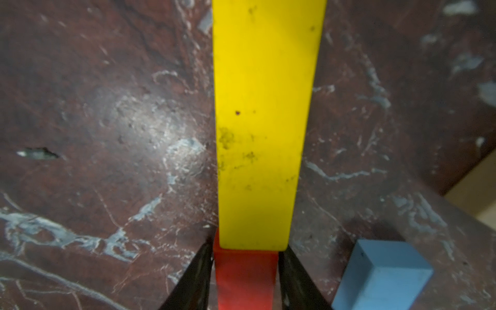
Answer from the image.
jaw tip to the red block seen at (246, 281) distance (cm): 1.3
